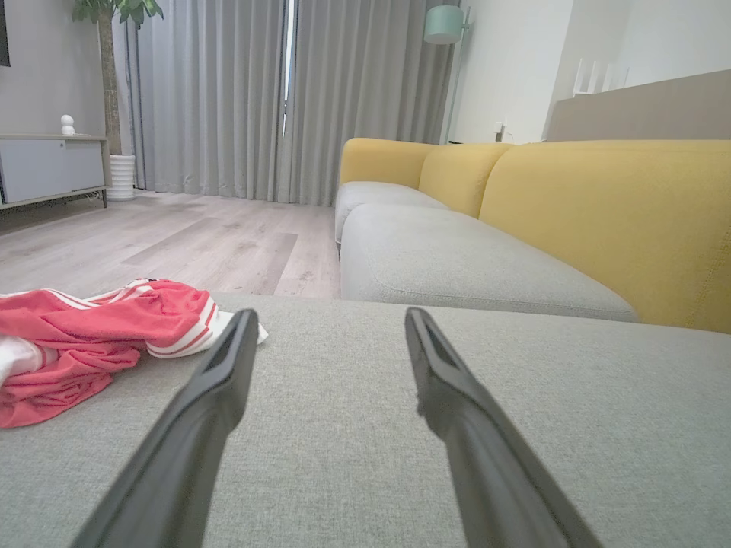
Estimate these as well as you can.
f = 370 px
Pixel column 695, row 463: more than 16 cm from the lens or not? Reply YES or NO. YES
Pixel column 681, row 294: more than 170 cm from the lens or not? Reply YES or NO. NO
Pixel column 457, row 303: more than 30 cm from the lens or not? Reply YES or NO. YES
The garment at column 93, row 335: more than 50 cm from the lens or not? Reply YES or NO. NO
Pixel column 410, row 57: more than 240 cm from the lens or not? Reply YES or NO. YES
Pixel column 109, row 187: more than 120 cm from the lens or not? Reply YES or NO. YES
